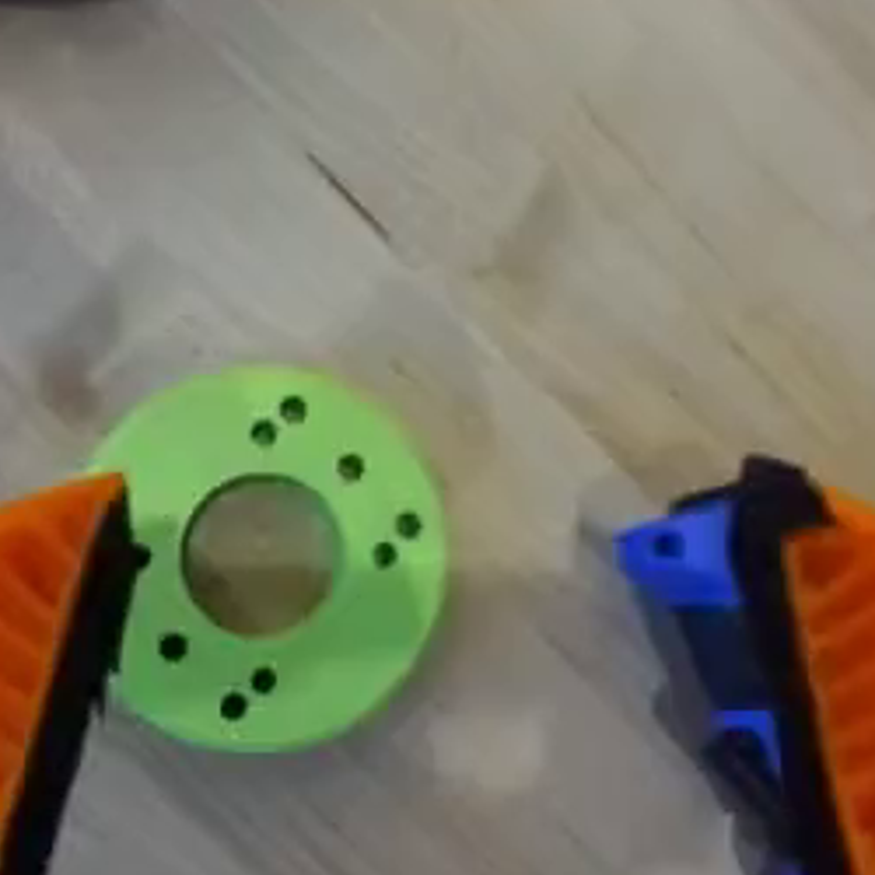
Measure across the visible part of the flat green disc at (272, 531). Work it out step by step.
Actual size ≈ 8.6 cm
Edge pixels: (260, 370), (289, 747)
Apparent size = sqrt((289 - 260)^2 + (747 - 370)^2) = 378 px
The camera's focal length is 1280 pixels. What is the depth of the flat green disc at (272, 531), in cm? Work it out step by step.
Depth = focal length * actual size / apparent size = 1280 * 8.6 / 378 = 29.1 cm
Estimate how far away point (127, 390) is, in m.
0.31
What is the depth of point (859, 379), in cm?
35.0
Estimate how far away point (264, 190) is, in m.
0.32
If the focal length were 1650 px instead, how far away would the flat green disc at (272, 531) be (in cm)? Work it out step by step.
Depth = focal length * actual size / apparent size = 1650 * 8.6 / 378 = 37.5 cm
